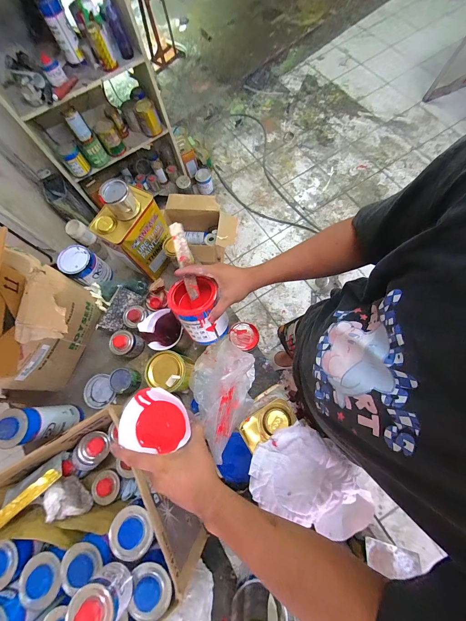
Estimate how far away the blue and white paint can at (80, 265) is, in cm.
81.2
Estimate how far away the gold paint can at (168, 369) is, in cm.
68.7
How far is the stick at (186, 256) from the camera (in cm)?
52.4
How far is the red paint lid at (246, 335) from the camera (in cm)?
77.3
